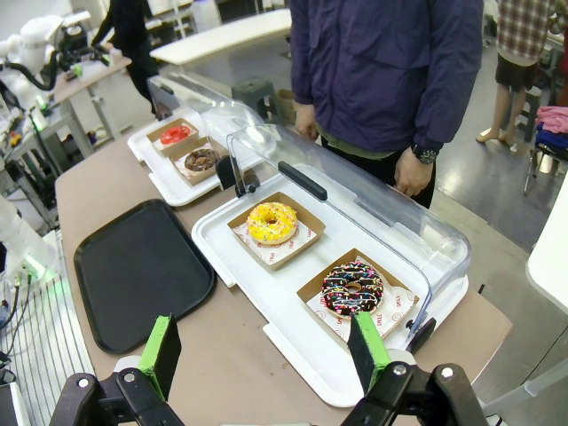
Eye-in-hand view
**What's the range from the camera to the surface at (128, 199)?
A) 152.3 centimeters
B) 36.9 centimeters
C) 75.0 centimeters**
C

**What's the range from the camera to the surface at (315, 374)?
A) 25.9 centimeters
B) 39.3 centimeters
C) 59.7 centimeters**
B

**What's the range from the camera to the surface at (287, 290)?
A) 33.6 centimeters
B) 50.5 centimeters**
B

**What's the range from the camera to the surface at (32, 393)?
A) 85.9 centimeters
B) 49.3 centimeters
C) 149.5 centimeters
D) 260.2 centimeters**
B

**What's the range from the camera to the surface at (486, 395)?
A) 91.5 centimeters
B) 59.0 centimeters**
A

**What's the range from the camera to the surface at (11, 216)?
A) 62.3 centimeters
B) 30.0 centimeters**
A

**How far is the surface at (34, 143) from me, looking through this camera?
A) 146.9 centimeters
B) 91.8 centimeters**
A

